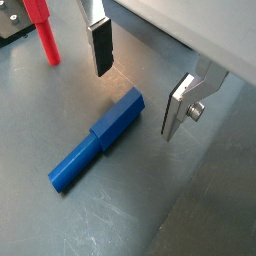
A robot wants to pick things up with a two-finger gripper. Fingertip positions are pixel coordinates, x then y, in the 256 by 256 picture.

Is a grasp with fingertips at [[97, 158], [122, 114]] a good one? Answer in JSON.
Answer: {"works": false, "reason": "too_narrow"}

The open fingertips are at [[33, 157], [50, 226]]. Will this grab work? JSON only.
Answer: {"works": false, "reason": "slips"}

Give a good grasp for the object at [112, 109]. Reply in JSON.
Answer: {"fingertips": [[90, 124], [117, 161]]}

